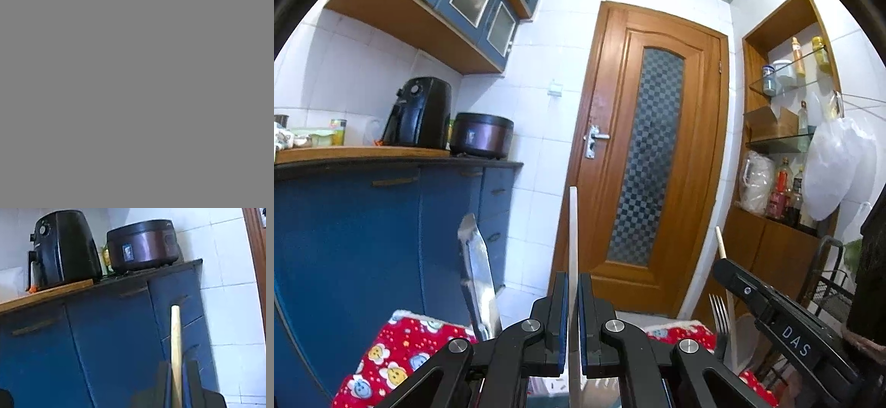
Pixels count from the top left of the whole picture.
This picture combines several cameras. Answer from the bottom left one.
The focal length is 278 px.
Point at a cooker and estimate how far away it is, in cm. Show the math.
Pixel: (144, 247)
Edges: (109, 254), (176, 238)
Span in the image = sqrt((176 - 109)^2 + (254 - 238)^2) = 69 px
Physical span ≈ 30.6 cm
Distance = focal length * physical span / span in the image = 278 * 30.6 / 69 = 123.3 cm
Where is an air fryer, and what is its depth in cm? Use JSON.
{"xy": [65, 251], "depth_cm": 91.0}
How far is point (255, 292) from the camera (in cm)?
123.9
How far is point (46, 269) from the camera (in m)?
0.920
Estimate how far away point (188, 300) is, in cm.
124.9
